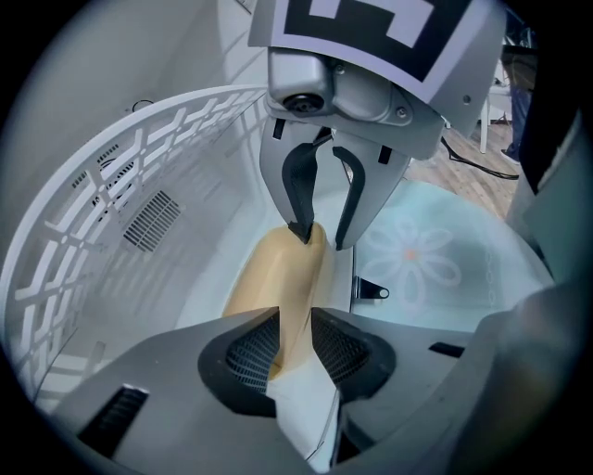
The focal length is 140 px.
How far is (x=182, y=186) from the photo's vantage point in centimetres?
18.8

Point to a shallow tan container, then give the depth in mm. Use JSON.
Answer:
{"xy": [270, 279], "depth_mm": 204}

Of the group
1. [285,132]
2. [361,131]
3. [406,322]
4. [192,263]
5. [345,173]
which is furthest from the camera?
[345,173]

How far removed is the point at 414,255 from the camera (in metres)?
0.169

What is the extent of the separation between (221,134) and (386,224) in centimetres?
33.8

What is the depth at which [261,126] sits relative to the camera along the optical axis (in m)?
0.184

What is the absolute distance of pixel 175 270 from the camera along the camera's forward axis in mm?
170

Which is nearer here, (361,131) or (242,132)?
(361,131)

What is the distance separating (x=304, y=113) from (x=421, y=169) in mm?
338

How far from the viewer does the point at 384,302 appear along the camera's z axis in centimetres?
15.4

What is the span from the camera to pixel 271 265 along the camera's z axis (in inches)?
8.36

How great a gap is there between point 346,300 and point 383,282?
73 millimetres

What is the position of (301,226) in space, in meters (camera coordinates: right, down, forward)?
(0.005, -0.011, 0.138)

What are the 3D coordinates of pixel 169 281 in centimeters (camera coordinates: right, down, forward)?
(-18.8, 6.4, 15.9)

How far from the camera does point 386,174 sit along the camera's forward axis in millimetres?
94

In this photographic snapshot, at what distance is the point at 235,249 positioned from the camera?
0.870ft

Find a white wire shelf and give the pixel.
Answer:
(121, 205)

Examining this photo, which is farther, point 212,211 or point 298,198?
point 212,211

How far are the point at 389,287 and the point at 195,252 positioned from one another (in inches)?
11.86
